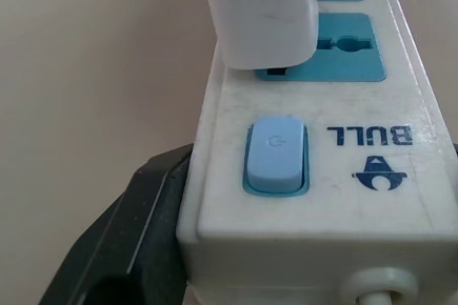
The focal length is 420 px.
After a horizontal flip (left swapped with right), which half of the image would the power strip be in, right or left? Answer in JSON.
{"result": "left"}
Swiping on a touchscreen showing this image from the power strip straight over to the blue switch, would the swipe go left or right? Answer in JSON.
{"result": "left"}
